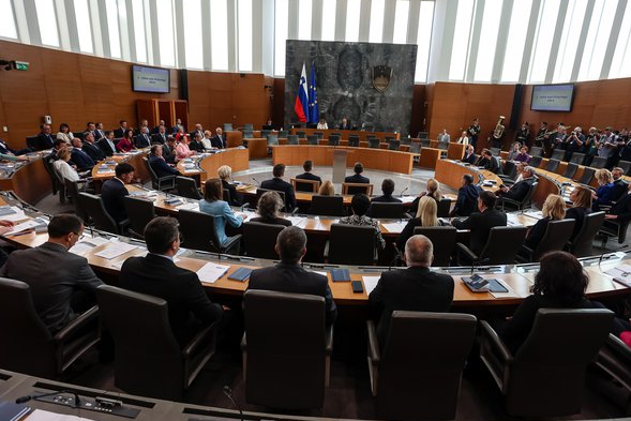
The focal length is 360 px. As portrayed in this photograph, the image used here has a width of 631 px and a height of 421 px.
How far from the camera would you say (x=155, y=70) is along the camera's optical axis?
14.6 m

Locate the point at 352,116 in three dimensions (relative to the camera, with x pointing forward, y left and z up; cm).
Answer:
(1782, -189, 472)

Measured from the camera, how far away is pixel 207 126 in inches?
694

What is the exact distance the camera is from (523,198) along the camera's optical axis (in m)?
6.81

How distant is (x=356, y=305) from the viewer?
2.83 meters

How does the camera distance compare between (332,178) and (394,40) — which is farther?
(394,40)

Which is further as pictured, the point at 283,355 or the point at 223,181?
the point at 223,181

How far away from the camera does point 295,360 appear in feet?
6.87

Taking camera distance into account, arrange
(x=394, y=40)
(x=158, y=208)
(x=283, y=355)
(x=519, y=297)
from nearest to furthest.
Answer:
(x=283, y=355), (x=519, y=297), (x=158, y=208), (x=394, y=40)

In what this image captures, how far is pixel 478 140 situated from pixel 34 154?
54.1 ft

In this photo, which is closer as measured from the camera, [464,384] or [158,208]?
[464,384]

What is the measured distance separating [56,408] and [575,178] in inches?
428

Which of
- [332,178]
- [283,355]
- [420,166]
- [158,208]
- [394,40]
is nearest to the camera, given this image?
[283,355]

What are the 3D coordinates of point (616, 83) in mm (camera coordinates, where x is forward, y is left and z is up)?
(10800, -9393, 3974)

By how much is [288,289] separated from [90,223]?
15.1 feet

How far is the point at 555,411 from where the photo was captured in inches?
85.0

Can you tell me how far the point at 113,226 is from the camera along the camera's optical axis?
4.56 metres

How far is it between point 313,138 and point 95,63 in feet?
25.0

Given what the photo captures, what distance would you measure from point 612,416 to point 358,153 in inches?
443

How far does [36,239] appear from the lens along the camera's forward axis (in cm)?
345

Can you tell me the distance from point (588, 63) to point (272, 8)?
13888 millimetres

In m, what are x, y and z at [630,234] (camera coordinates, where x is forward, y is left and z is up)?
(6.46, -5.84, -0.44)

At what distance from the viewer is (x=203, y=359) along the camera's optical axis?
234 centimetres
